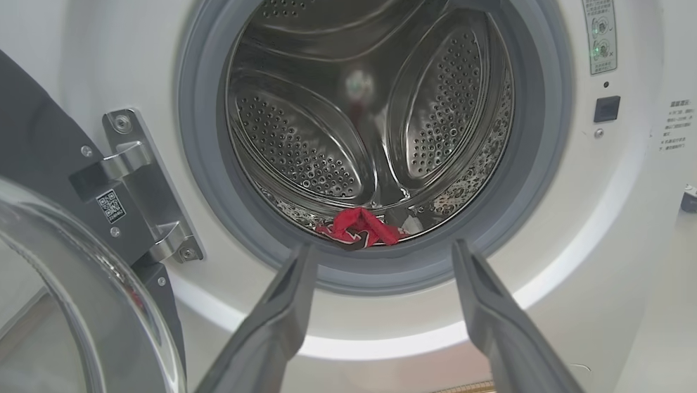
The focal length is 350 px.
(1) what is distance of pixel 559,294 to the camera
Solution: Depth: 0.338 meters.
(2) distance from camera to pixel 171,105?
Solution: That's 0.255 meters.
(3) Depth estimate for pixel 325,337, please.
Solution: About 0.372 meters.
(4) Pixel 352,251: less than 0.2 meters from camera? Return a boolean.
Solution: false
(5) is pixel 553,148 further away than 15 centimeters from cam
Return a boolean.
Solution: true
